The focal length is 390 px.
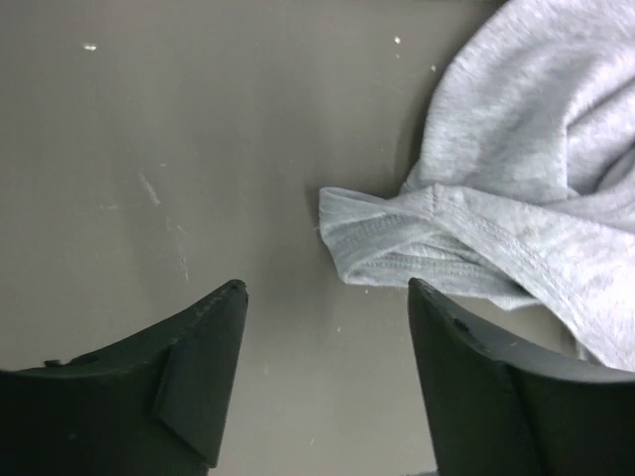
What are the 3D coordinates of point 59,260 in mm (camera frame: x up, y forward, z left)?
(-9, 164, 113)

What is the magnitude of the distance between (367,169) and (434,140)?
0.03 meters

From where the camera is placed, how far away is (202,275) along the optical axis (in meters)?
0.18

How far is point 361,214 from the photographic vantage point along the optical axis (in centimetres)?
16.8

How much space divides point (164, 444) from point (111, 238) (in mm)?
115

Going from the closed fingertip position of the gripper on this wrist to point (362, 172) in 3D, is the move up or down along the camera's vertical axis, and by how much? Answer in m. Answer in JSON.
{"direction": "up", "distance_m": 0.050}

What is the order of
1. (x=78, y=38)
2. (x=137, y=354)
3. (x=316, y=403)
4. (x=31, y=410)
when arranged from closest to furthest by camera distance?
(x=31, y=410)
(x=137, y=354)
(x=78, y=38)
(x=316, y=403)

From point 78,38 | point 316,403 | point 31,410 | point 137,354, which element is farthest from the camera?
point 316,403

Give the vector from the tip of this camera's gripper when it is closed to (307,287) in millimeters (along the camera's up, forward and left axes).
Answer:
(-4, 35, 8)

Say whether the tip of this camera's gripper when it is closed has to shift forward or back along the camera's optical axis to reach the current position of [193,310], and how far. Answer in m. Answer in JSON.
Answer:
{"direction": "back", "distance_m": 0.041}

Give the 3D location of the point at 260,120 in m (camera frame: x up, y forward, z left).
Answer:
(0.052, 0.169, 0.027)

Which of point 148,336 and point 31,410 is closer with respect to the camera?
point 31,410

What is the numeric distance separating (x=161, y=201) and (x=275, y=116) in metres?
0.06

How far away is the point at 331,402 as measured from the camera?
0.645 ft

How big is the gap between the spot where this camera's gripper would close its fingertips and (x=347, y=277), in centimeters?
2.8

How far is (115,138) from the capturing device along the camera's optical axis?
161mm

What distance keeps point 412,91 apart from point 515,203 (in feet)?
0.23

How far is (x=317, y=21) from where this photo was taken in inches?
6.57

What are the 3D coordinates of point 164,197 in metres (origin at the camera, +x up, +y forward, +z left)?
(0.018, 0.168, 0.069)

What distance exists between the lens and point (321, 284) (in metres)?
0.19

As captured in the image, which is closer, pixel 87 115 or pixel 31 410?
pixel 31 410

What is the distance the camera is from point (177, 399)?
84 mm

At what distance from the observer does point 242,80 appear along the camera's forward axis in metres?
0.17

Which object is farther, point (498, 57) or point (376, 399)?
point (376, 399)

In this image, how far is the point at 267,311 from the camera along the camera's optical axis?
183mm

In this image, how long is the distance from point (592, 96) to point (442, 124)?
0.210ft

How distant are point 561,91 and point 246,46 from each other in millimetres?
132
